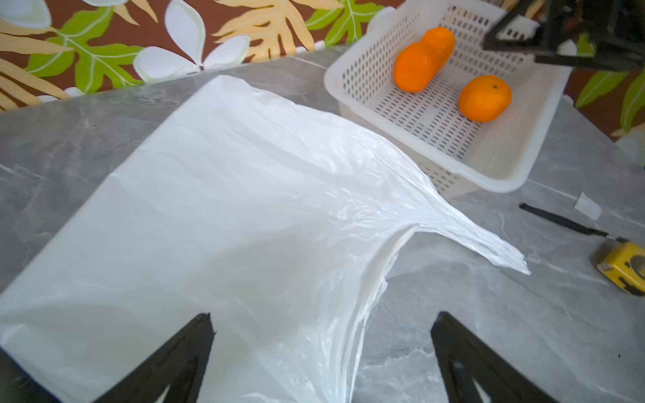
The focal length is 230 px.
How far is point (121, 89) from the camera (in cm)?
42.8
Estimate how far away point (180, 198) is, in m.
0.24
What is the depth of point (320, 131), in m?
0.28
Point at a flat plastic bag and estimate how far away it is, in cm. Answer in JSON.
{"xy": [227, 209], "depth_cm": 25.2}
